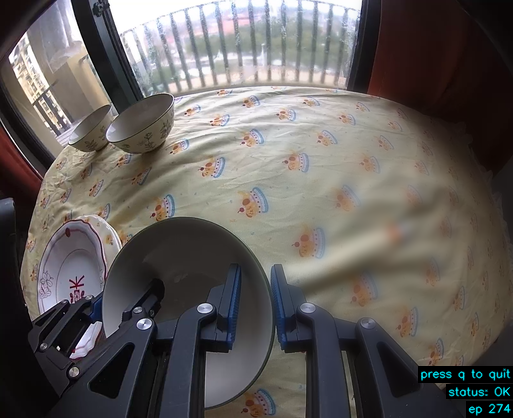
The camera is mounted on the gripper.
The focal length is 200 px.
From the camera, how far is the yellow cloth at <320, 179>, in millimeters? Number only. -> 246
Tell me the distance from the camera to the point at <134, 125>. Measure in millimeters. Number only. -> 279
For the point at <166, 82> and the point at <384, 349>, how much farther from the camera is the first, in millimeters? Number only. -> 454
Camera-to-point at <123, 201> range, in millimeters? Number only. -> 247
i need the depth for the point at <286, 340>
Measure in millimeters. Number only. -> 64
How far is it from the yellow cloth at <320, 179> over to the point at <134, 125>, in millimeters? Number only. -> 327
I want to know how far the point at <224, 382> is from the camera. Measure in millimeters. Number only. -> 84
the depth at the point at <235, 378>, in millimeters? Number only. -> 83
